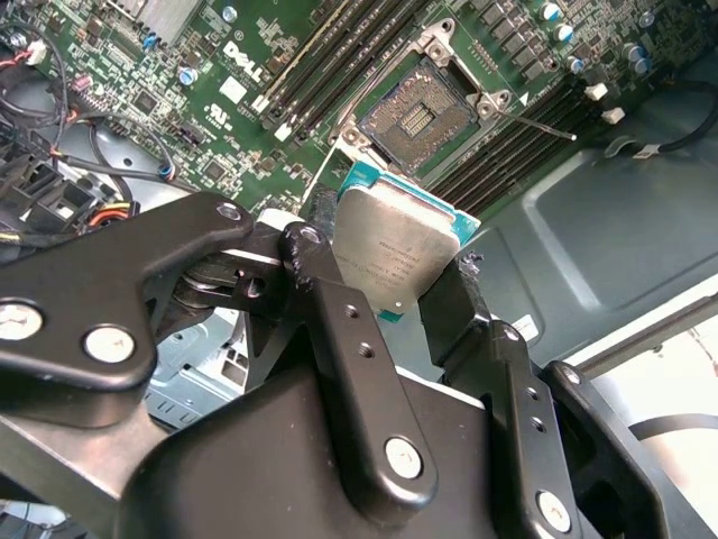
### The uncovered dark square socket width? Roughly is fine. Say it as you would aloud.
Fifty-seven millimetres

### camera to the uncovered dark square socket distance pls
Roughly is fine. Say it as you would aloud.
Two hundred seventy-nine millimetres

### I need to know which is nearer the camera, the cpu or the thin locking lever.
The cpu

